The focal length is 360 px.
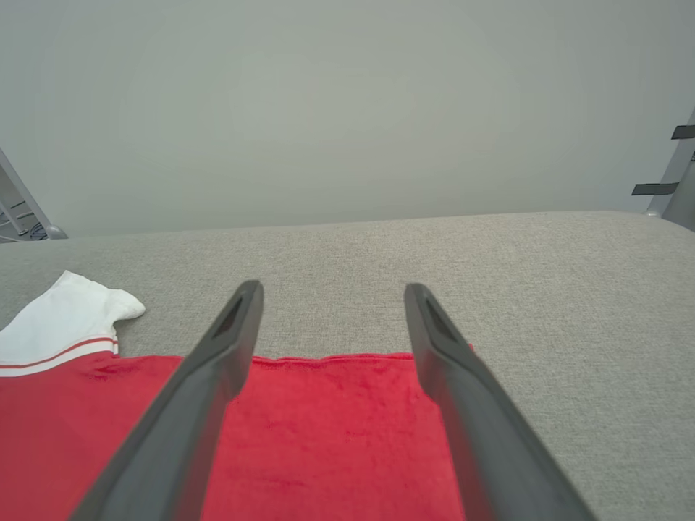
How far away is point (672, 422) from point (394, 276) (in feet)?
0.68

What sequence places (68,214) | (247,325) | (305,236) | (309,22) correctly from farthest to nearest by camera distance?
(68,214)
(309,22)
(305,236)
(247,325)

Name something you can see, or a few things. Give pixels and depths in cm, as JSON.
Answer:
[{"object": "red cloth", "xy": [329, 434], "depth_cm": 21.7}]

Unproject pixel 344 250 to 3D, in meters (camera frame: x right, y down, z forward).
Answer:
(-0.003, -0.011, 0.378)

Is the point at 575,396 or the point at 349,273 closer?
the point at 575,396

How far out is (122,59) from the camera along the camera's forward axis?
50.8 centimetres

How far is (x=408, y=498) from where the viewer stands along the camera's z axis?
19.0 centimetres

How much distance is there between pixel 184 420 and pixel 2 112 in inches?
33.10

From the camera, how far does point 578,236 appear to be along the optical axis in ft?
1.24

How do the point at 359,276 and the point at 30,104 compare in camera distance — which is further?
the point at 30,104

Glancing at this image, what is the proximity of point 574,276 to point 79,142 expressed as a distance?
77.8 centimetres

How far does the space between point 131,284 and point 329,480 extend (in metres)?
0.28

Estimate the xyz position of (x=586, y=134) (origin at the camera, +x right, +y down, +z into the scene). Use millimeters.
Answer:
(352, -187, 540)

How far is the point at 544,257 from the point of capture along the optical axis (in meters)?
0.35

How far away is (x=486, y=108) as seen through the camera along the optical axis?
1.726 feet

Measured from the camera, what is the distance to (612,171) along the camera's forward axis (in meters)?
0.57

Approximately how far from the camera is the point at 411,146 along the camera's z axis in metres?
0.57

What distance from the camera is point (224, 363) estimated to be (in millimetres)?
76
